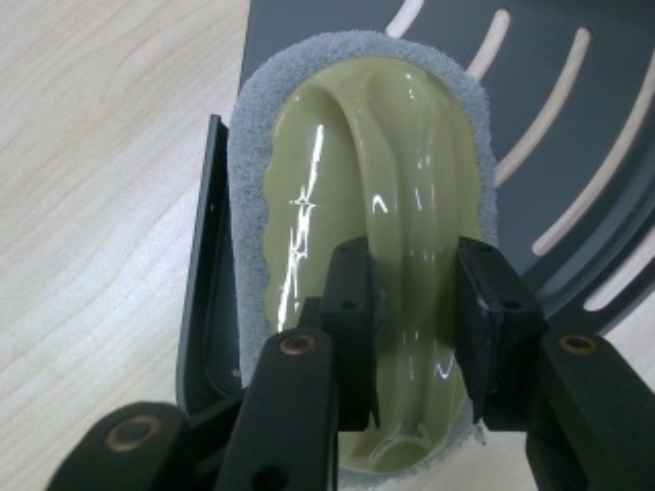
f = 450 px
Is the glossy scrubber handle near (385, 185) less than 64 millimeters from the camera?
No.

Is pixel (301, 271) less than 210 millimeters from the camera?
Yes.

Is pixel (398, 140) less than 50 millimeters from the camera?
No.

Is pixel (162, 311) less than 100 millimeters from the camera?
No.

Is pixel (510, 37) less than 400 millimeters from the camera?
Yes.

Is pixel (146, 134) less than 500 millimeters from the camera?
Yes.

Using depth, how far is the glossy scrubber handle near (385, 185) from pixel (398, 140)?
12 millimeters.

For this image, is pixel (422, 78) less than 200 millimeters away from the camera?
Yes.

